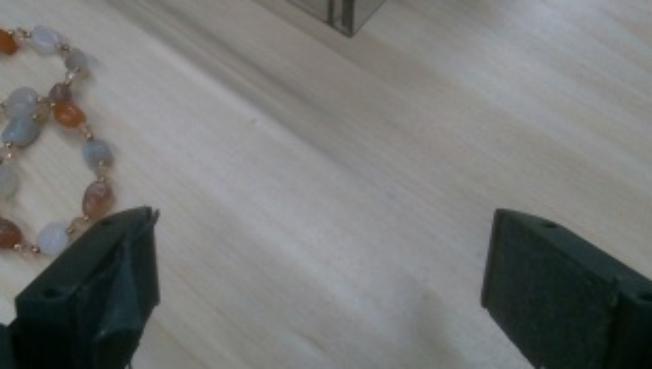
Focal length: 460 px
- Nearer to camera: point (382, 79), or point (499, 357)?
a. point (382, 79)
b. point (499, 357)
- b
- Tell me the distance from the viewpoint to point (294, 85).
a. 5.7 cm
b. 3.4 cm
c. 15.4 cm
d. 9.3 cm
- c
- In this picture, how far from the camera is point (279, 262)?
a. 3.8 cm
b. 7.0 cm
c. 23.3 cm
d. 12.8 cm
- d
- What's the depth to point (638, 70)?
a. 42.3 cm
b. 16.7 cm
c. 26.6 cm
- b
